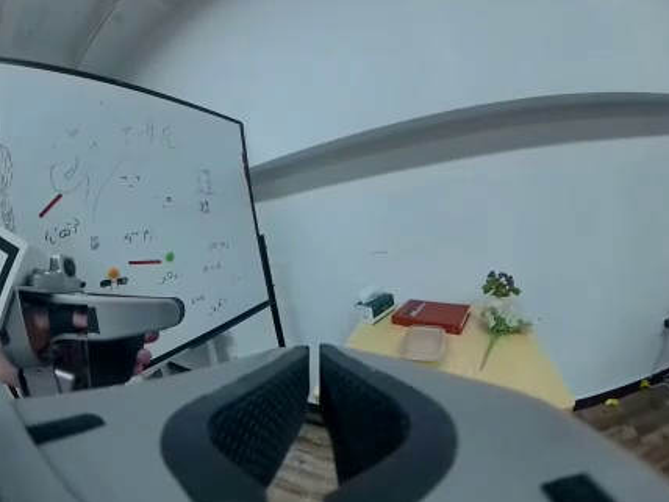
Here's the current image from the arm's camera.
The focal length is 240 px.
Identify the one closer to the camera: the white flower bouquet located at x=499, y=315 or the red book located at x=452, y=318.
The white flower bouquet

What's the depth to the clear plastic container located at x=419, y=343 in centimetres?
62.1 cm

